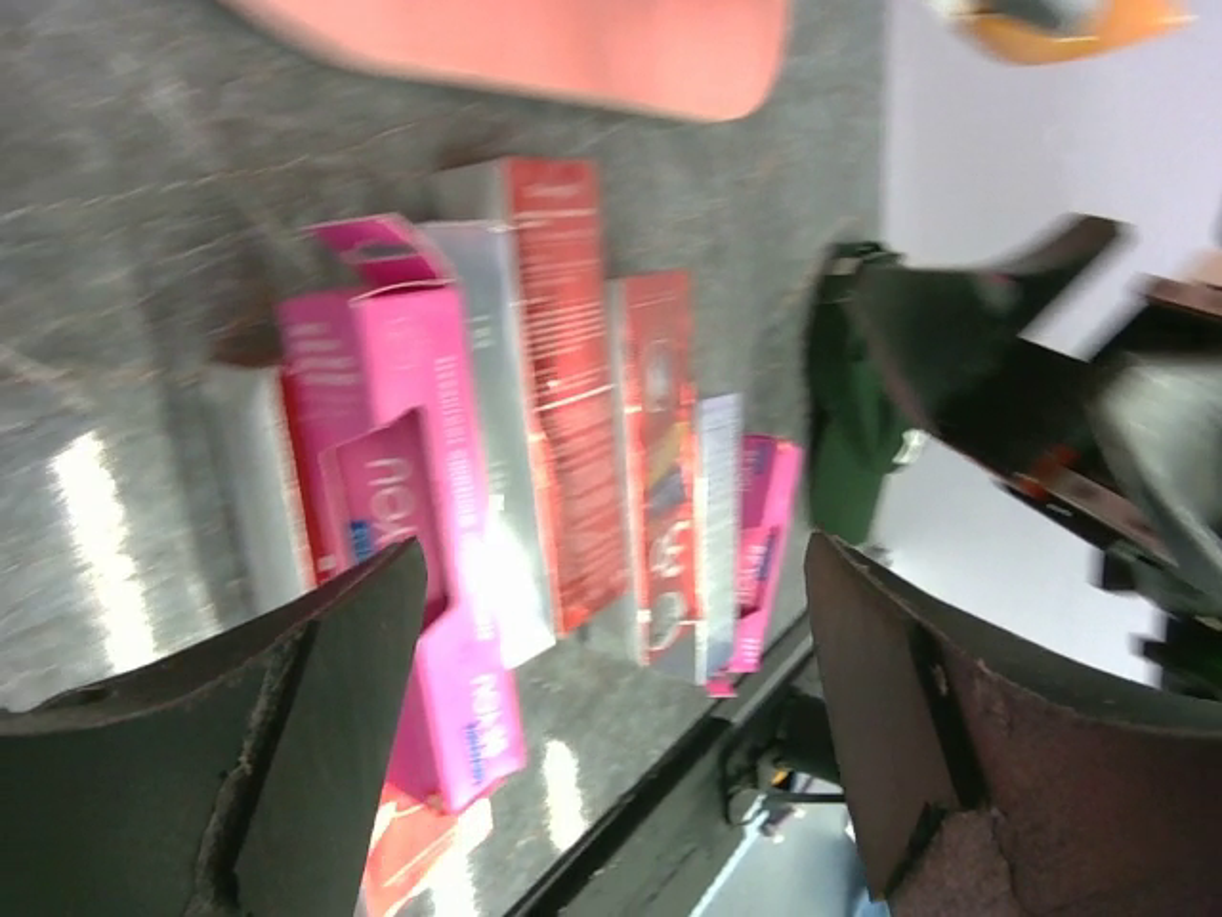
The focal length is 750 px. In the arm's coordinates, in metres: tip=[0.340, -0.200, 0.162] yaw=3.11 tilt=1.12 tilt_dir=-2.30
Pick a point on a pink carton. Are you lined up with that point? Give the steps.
Pink carton: pixel (379, 358)
Going straight down, the gripper lands at: (302, 499)
Offset right in the picture ≈ 0.002 m
Offset up in the picture ≈ 0.040 m
Picture right, in the arm's axes = (cos(yaw), sin(yaw)) = (cos(3.11), sin(3.11)) = (-1.000, 0.032)
Picture up, in the arm's axes = (-sin(yaw), cos(yaw)) = (-0.032, -1.000)
Move = offset right × picture right + offset up × picture up = 0.002 × (-1.000, 0.032) + 0.040 × (-0.032, -1.000) = (-0.003, -0.040) m
Target = tip + move = (0.340, -0.200) + (-0.003, -0.040) = (0.337, -0.240) m
Distance to move = √((-0.003)² + (-0.040)²) = 0.040 m
Lined up (within 0.02 m)? 0.040 ≥ 0.02, so no
